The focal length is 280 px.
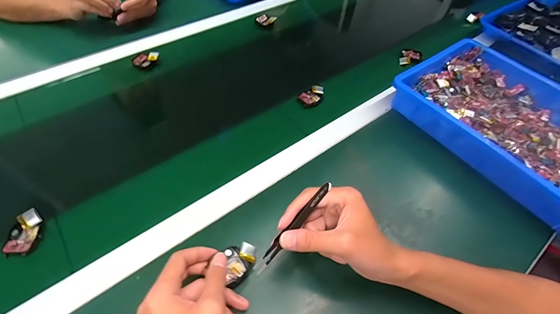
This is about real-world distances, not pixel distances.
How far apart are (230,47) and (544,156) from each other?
698mm

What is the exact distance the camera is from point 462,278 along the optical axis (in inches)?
12.01

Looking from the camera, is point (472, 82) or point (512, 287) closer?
point (512, 287)

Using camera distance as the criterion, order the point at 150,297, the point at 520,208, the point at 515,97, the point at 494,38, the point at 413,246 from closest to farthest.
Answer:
the point at 150,297 < the point at 413,246 < the point at 520,208 < the point at 515,97 < the point at 494,38

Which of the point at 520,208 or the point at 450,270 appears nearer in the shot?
the point at 450,270

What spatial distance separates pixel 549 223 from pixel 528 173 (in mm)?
83

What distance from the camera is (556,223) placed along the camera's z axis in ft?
1.32

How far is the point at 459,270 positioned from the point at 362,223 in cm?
11.7

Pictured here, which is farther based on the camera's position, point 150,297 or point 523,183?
point 523,183

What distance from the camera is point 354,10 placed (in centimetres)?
209.2

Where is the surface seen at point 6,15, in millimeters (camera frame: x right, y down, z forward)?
(-628, -326, 626)

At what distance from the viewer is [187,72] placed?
2.589ft

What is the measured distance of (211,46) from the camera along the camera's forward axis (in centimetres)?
74.6

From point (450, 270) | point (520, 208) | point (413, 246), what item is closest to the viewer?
point (450, 270)

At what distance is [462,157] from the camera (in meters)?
0.47

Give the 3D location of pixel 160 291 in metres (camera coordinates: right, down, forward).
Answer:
(-0.109, 0.122, 0.258)

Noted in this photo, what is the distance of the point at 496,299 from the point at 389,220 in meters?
0.14

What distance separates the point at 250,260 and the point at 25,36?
2.605ft

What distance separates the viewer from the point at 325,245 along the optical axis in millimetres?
284

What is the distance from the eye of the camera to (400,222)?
15.99 inches

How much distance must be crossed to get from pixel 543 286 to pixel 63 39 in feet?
3.25

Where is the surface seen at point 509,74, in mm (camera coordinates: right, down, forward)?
(438, -159, 551)

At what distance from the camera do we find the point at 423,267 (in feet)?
0.99
